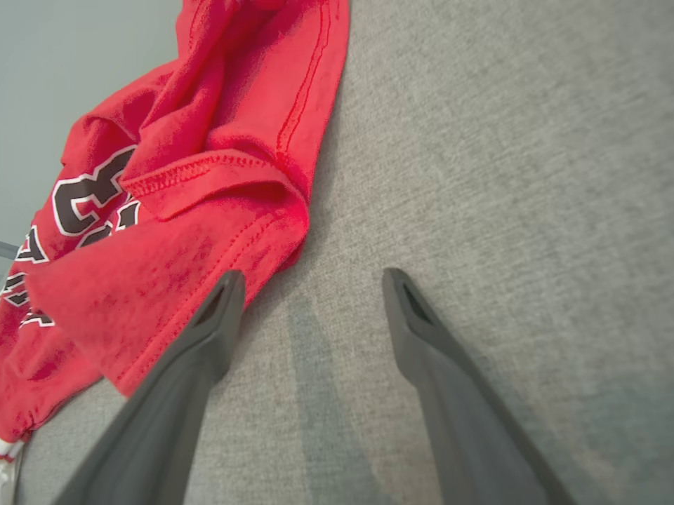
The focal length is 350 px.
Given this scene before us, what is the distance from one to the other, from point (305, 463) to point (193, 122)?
141 mm

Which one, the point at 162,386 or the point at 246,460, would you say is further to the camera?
the point at 246,460

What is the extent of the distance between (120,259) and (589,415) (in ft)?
0.447

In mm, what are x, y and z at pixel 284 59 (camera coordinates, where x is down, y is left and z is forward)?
(-89, 24, 156)

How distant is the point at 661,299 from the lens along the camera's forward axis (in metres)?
0.074

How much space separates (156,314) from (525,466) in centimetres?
10.9

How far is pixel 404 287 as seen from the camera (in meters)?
0.096

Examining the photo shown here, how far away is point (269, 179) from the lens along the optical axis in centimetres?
11.6

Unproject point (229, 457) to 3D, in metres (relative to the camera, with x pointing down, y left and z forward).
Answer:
(0.071, 0.037, 0.115)

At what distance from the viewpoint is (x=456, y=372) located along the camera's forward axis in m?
0.073

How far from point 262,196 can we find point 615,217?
9.9 cm

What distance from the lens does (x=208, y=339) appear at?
79 mm

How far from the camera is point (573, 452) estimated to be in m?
0.074

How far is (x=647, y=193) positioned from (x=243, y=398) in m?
0.126

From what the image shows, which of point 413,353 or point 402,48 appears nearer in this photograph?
point 413,353

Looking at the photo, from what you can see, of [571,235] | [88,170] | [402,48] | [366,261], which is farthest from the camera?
[88,170]

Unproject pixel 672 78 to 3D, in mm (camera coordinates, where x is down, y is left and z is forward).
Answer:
(-41, -79, 85)

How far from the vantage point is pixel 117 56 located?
0.507m

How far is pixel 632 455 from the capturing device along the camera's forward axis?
0.228 feet

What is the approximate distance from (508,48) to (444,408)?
0.107 meters

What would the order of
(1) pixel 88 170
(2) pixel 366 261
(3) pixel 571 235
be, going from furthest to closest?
(1) pixel 88 170
(2) pixel 366 261
(3) pixel 571 235

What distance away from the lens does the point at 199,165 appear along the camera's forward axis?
123 millimetres

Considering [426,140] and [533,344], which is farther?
[426,140]
